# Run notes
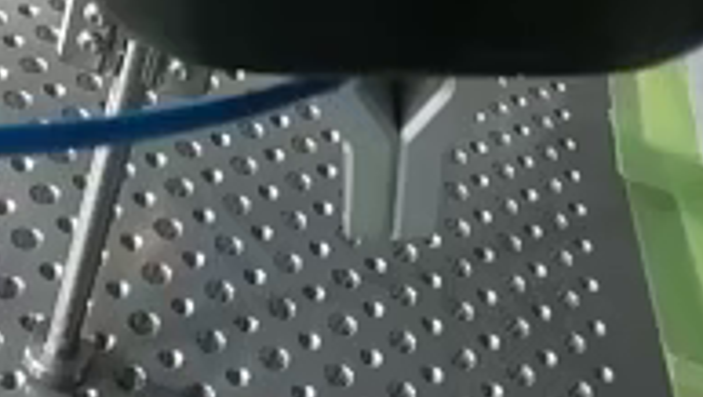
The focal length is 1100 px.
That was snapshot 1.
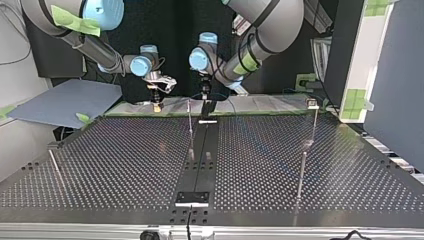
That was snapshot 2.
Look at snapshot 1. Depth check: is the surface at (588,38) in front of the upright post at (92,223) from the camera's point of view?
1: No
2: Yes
2
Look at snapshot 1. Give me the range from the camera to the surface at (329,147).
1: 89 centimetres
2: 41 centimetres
2
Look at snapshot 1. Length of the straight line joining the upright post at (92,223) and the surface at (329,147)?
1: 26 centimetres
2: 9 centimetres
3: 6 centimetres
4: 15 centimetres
4
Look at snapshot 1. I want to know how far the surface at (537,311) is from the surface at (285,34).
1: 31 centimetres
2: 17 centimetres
1
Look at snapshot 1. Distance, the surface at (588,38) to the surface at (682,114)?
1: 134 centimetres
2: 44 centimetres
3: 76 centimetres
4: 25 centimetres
2
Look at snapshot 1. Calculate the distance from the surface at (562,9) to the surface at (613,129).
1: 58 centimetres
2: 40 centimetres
2
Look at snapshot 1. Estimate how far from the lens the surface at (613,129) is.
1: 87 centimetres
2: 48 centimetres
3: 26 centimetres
2
